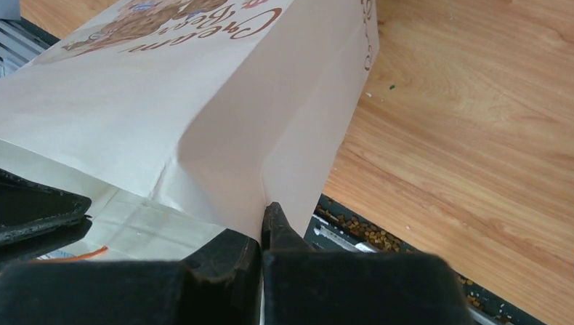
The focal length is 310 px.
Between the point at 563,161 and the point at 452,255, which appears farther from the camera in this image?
the point at 452,255

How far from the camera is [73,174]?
199mm

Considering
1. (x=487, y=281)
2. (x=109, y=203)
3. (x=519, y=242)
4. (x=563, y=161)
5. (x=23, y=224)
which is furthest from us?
(x=487, y=281)

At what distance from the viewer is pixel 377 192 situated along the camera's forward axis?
378 mm

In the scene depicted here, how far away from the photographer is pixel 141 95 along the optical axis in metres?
0.111

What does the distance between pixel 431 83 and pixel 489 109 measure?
2.34 inches

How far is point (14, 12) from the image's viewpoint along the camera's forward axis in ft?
1.949

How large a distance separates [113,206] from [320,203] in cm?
28.4

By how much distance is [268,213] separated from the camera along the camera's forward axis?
11.9 cm

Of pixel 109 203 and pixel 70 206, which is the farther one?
pixel 109 203

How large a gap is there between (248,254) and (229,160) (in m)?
0.036

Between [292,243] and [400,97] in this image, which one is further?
[400,97]

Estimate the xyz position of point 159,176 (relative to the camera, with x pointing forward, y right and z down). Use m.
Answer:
(0.086, -0.036, 0.004)

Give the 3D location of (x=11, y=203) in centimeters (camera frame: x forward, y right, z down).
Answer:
(12.4, -11.4, 1.7)

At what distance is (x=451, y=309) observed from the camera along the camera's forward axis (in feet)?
0.104

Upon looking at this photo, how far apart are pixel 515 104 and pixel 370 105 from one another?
0.133 m

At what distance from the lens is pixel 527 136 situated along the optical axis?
300 mm

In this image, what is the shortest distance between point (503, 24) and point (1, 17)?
81.6 centimetres

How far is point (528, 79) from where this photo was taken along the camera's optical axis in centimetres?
28.8

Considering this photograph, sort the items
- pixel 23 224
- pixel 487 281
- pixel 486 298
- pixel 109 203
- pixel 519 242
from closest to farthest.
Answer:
1. pixel 23 224
2. pixel 109 203
3. pixel 519 242
4. pixel 487 281
5. pixel 486 298

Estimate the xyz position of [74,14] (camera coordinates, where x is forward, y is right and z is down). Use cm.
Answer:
(49.2, -34.4, -24.0)

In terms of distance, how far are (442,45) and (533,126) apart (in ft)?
0.371

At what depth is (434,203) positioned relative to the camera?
355 millimetres
